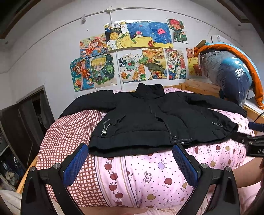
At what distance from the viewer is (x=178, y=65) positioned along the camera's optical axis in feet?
3.26

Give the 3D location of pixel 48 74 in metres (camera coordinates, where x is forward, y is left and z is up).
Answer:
(0.885, 1.022, 0.501)

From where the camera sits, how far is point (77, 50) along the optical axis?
2.751 feet

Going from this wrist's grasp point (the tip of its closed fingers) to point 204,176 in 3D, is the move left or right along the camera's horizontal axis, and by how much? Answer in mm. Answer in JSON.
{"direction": "right", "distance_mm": 55}

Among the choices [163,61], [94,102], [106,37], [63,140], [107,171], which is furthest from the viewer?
[163,61]

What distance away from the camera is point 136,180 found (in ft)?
0.59

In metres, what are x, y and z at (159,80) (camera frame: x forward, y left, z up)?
(1.050, -0.328, 0.385)

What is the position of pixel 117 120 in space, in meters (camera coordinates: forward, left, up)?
(0.333, 0.041, -0.017)

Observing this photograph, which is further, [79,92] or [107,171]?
[79,92]

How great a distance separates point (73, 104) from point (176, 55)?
1150 millimetres

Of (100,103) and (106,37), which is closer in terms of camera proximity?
(100,103)

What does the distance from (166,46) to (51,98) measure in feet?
4.98

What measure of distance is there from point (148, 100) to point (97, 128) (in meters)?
0.50

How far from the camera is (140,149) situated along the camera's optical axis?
219mm

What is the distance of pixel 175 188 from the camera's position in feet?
0.52

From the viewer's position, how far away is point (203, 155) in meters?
0.19

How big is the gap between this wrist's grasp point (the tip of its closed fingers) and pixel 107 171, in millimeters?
123

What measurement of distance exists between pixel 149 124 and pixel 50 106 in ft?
4.44

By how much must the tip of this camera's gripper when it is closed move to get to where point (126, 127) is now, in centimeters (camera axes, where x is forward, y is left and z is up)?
(14.6, 1.2, 0.0)

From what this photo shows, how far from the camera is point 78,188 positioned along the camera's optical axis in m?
0.17

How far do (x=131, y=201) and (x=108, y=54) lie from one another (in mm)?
1120

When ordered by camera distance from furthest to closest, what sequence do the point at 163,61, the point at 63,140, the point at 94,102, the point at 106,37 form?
the point at 163,61
the point at 106,37
the point at 94,102
the point at 63,140

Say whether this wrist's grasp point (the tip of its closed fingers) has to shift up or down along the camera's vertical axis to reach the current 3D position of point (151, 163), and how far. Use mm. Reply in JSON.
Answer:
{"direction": "down", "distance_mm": 71}

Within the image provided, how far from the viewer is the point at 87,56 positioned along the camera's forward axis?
2.886ft

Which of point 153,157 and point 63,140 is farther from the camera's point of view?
point 63,140

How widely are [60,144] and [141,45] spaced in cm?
108.6

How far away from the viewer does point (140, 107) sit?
1.886ft
